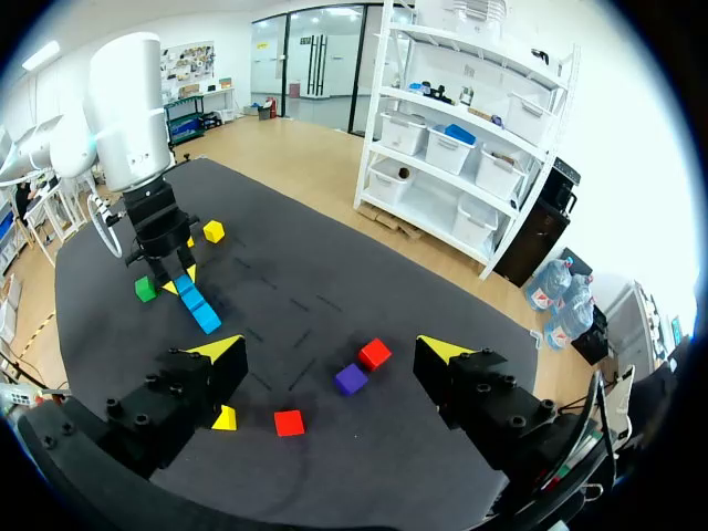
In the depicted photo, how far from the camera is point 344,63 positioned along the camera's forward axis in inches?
95.47

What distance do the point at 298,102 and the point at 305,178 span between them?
2211mm

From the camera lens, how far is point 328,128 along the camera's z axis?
3144 millimetres

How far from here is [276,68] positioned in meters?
2.790

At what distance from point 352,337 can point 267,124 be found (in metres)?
3.726

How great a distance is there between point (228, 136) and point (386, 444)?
3526 millimetres

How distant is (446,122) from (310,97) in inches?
102.77

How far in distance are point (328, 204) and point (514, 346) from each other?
163.2 centimetres

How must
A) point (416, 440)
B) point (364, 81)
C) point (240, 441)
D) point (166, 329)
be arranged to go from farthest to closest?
1. point (364, 81)
2. point (166, 329)
3. point (416, 440)
4. point (240, 441)

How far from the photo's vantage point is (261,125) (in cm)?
307.5

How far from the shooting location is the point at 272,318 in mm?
339

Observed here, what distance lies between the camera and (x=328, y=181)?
2029mm

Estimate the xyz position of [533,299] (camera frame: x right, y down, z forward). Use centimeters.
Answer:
(140.3, 29.9, 123.5)

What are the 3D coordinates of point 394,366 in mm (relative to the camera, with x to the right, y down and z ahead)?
(79, 156, 304)

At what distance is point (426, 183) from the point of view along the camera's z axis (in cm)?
176.0

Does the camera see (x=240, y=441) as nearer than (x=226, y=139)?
Yes

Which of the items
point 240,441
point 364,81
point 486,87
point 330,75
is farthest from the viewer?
point 330,75

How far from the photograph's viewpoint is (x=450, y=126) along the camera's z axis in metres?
1.210

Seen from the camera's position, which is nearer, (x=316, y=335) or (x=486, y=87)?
(x=316, y=335)

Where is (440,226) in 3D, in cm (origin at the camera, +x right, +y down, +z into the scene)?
(70.0, -21.9, 150.0)

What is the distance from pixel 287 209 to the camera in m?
0.528

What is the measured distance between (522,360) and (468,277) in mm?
1233

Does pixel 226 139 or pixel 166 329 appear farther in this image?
pixel 226 139
